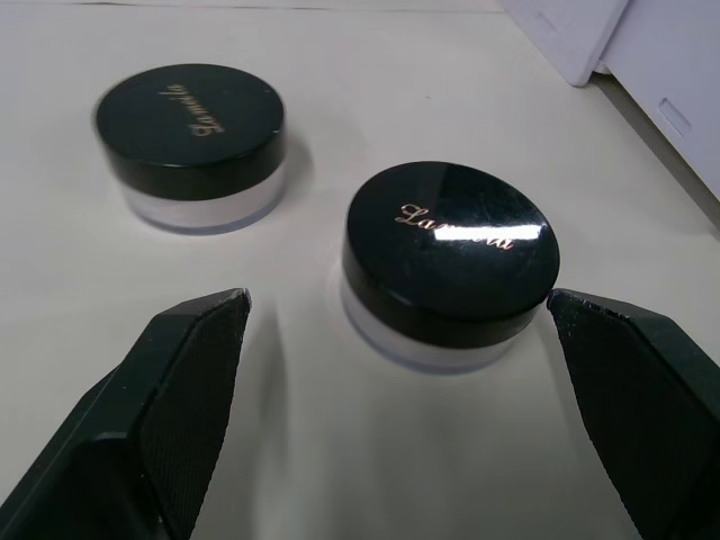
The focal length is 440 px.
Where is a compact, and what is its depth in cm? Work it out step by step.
Location: (451, 255)
Endpoints: (346, 235), (542, 300)
Span in pixels = sqrt((542 - 346)**2 + (300 - 235)**2) = 206 px
Physical span ~ 4.7 cm
Depth = focal length * physical span / span in pixels = 440 * 4.7 / 206 = 10.0 cm
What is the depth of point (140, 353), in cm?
6.5
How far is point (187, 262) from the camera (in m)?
0.13
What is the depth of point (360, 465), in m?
0.10
